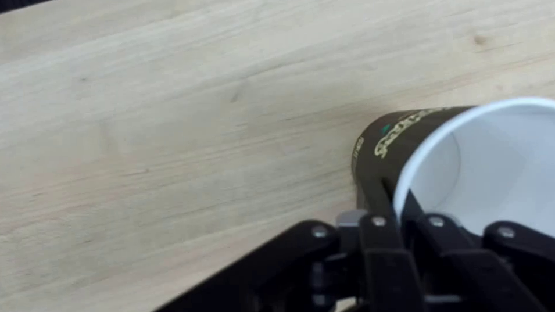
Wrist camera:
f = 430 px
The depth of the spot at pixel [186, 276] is 25.1 centimeters.
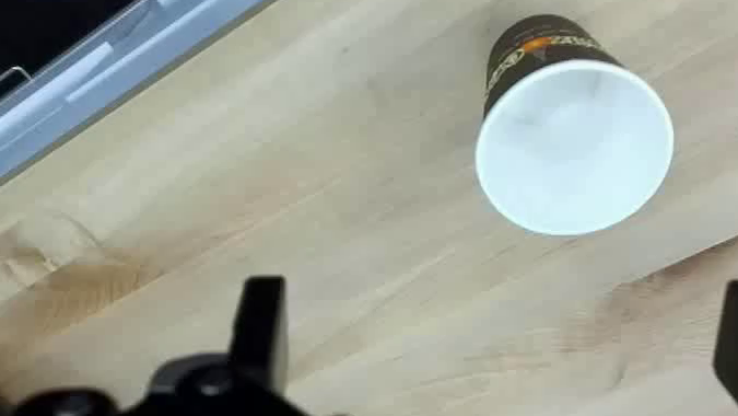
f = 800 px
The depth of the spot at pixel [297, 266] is 53.9 centimeters.
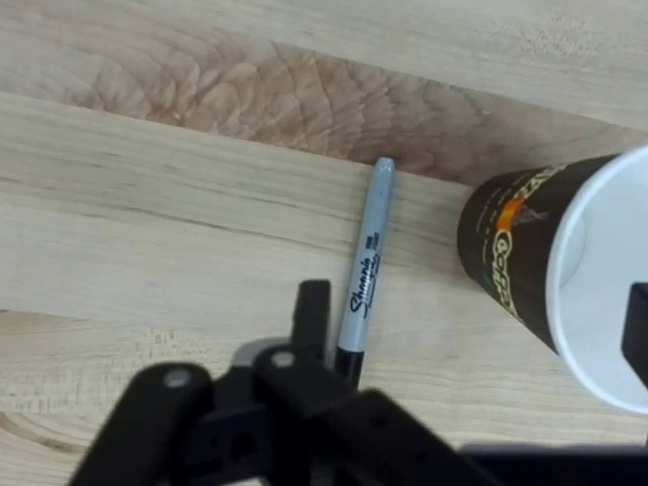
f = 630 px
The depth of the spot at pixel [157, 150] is 26.5 centimeters.
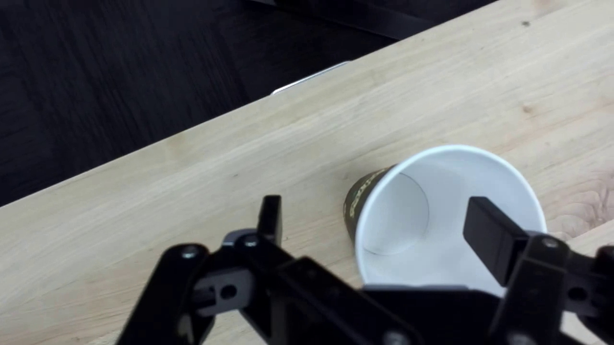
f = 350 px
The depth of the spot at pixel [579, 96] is 27.5 centimeters.
